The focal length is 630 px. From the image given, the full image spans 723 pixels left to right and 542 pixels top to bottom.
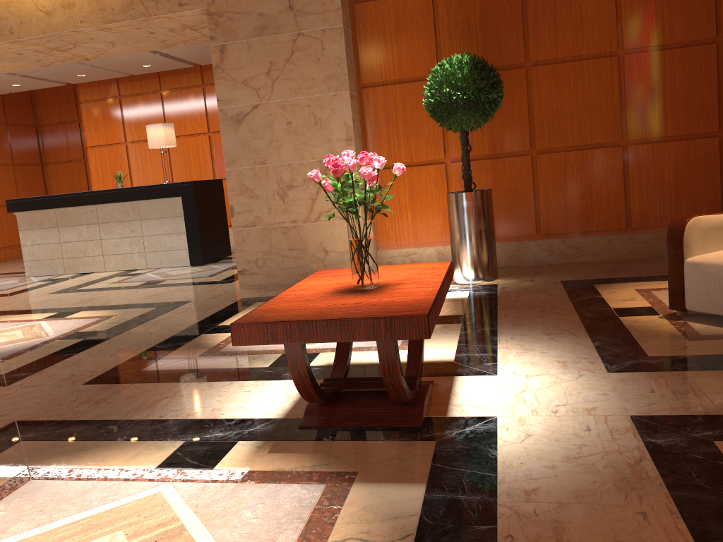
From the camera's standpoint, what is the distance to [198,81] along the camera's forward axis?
1054 centimetres

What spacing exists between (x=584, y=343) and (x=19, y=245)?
12.1 meters

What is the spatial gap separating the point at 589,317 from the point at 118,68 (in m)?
8.10

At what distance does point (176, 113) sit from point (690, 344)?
935 centimetres

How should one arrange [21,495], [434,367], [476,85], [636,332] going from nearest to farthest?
[21,495]
[434,367]
[636,332]
[476,85]

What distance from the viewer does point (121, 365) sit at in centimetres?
386

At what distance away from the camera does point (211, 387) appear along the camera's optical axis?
3.26 metres

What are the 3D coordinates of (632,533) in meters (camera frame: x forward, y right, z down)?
(1.68, 0.73, 0.77)

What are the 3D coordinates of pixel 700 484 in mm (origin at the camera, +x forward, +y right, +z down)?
(1888, 1022, 720)

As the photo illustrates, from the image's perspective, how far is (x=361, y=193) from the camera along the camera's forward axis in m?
2.60

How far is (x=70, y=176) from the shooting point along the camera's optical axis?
13162 millimetres

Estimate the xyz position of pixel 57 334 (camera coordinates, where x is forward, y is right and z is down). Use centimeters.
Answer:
(493, -239, 70)

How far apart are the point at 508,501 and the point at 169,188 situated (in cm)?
730

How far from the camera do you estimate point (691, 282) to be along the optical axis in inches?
142

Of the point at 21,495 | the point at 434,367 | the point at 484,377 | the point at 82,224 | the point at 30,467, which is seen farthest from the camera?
the point at 82,224

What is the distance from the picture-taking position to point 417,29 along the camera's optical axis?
233 inches

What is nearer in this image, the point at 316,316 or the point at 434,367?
the point at 316,316

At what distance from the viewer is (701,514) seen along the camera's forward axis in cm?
174

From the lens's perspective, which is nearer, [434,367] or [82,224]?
[434,367]

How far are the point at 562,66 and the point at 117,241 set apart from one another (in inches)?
246

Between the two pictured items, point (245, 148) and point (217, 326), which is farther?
point (245, 148)

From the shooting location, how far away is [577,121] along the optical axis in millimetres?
5724

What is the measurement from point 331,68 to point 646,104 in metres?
2.86
